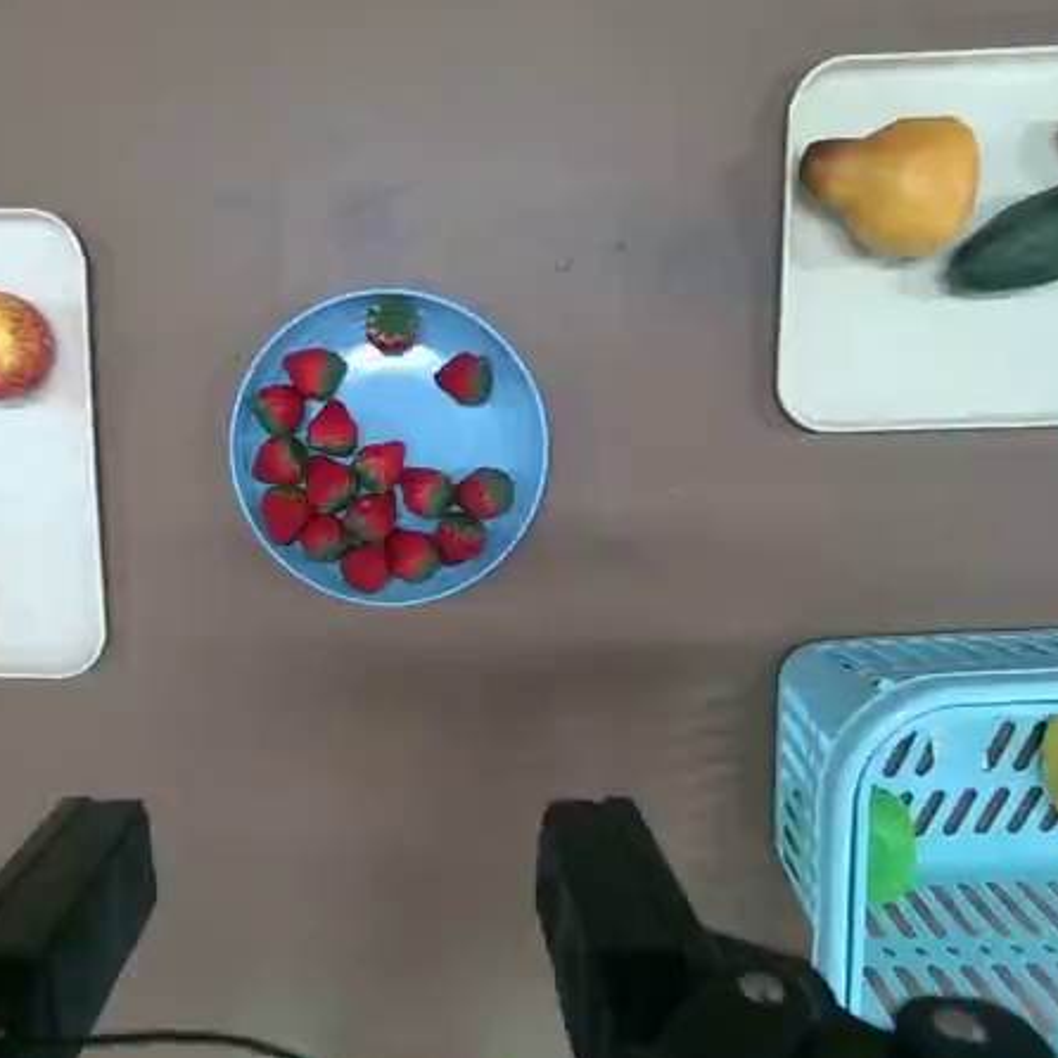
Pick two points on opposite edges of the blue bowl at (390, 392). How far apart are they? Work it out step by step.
True size ~ 19.9 cm
Edges: (231, 448), (549, 448)
Apparent size = 549 - 231 = 318 px
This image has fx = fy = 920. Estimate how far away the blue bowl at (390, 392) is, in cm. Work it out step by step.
Distance from the camera = focal length * true size / apparent size = 920 * 19.9 / 318 = 57.6 cm
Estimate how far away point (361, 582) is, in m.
0.58
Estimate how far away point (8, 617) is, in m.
0.63
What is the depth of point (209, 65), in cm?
55.4
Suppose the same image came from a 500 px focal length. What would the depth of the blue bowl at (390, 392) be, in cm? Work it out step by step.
Distance from the camera = focal length * true size / apparent size = 500 * 19.9 / 318 = 31.3 cm
